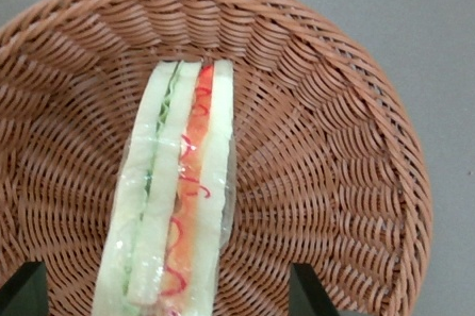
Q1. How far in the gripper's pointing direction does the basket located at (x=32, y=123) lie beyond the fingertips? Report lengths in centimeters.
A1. 11.3

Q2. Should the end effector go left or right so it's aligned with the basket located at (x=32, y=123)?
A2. left

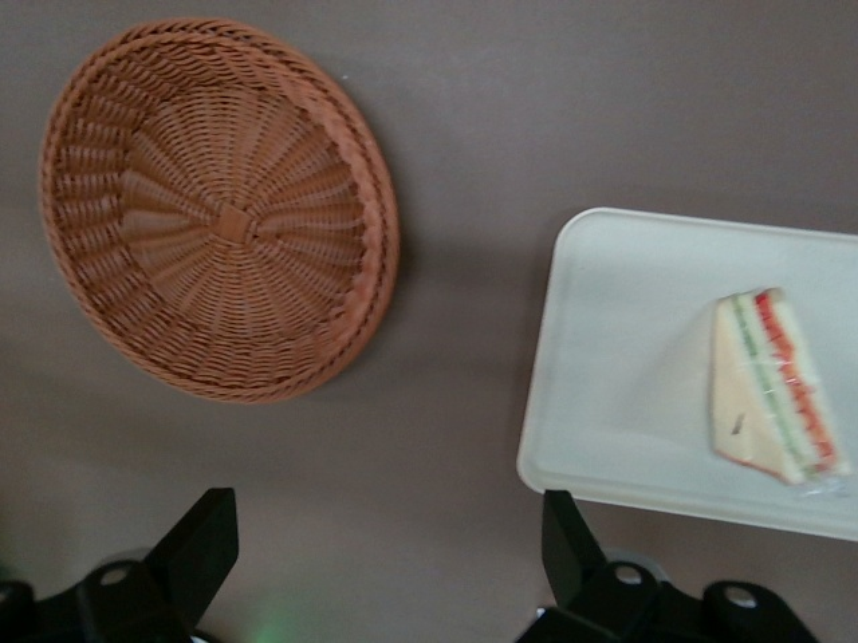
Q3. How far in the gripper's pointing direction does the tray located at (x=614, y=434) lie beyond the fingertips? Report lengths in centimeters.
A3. 29.4

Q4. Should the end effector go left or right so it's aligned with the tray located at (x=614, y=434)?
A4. right

